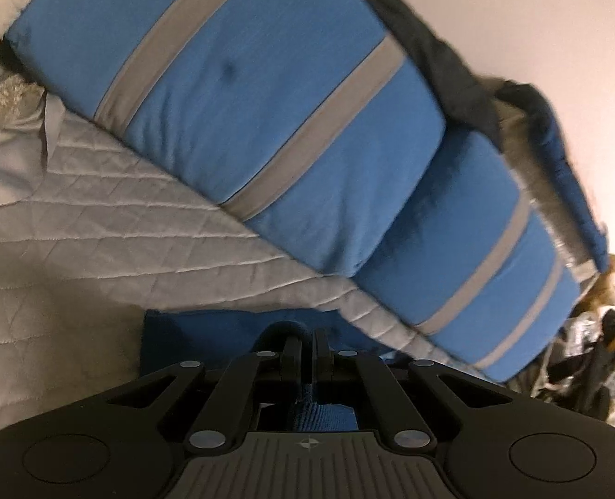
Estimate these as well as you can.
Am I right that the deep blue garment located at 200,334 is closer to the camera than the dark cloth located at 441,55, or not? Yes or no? yes
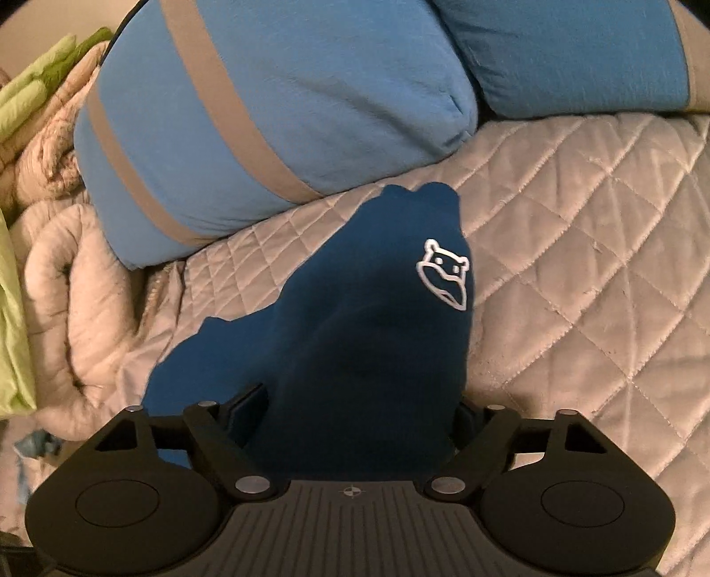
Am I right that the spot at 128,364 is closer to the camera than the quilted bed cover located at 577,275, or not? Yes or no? no
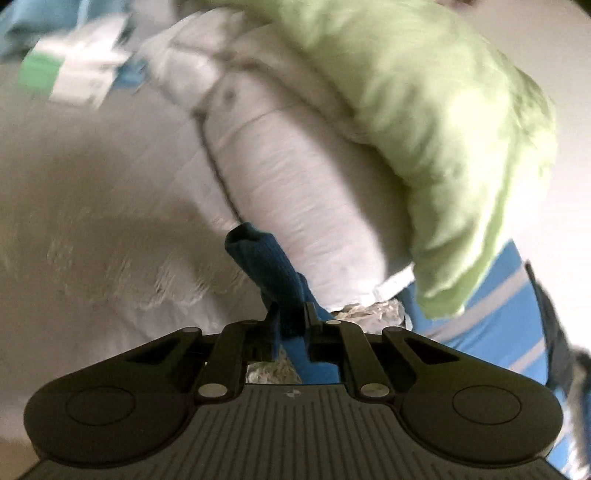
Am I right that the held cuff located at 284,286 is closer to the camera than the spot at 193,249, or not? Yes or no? yes
